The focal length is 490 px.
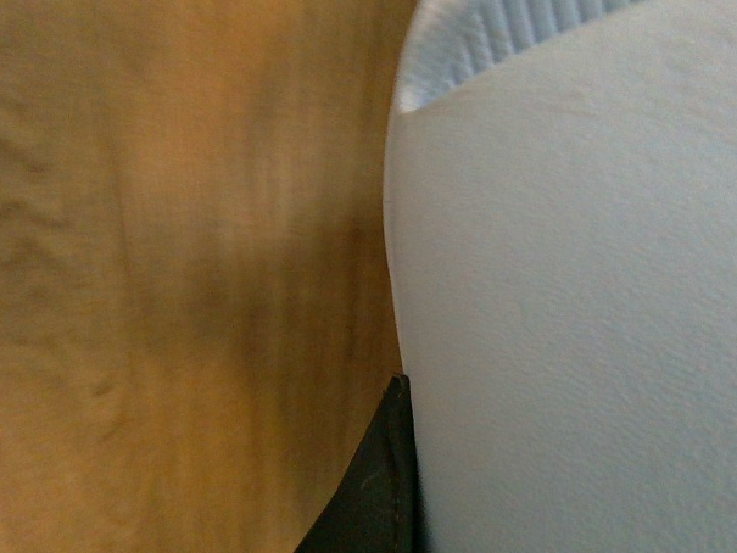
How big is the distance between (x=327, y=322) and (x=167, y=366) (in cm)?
6.0

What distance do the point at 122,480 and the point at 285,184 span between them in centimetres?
13.2

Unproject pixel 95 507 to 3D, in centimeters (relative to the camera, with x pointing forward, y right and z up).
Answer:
(18.9, -10.7, -9.1)

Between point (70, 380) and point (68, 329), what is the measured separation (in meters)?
0.020

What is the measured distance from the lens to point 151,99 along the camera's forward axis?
14.8cm

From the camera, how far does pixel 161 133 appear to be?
150 mm

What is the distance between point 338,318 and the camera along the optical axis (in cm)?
16.2

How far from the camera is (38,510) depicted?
191 mm

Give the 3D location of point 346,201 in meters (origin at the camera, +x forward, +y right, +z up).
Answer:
(0.152, -0.007, 0.023)

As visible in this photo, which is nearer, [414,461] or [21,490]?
[414,461]

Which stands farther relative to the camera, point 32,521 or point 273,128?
point 32,521

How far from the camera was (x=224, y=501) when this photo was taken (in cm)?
18.3

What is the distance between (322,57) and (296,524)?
6.46 inches

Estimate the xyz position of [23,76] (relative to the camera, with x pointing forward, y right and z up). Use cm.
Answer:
(14.9, -10.5, 6.1)

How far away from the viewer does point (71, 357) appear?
173 mm

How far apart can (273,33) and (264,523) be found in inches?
6.73

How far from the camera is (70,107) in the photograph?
0.151 meters

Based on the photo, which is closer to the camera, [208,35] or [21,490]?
[208,35]

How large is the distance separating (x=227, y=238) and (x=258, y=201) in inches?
0.63

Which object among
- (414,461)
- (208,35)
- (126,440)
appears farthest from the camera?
(126,440)

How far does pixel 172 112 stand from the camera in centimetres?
14.8

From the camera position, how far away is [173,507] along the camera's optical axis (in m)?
0.185

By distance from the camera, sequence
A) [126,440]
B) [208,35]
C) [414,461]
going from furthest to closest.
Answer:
[126,440]
[208,35]
[414,461]
